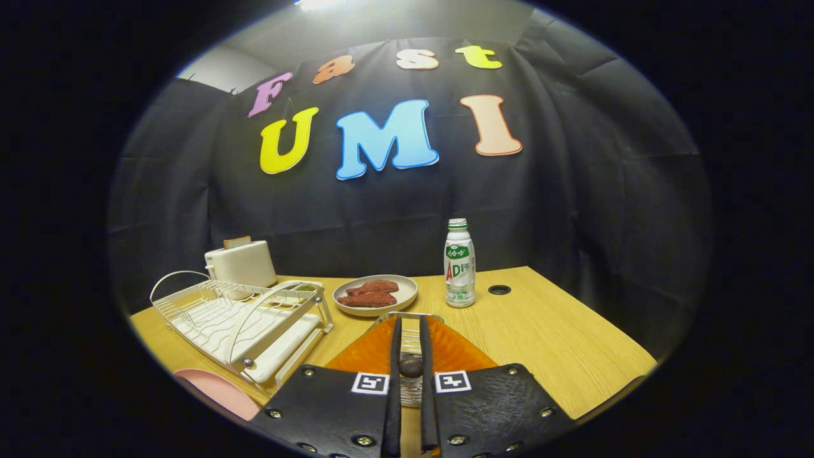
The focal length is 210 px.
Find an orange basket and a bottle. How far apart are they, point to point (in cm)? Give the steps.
Orange basket: at (458, 353), depth ≈ 8.9 cm
Bottle: at (459, 264), depth ≈ 36.5 cm
Difference across the image ≈ 6.1 cm
Depth difference = 36.5 - 8.9 = 27.6 cm
Distance = sqrt(difference across the image^2 + depth difference^2) = sqrt(6.1^2 + 27.6^2) = 28.3 cm
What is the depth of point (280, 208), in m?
0.67
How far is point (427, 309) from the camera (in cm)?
39.4
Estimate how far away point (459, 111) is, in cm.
56.9
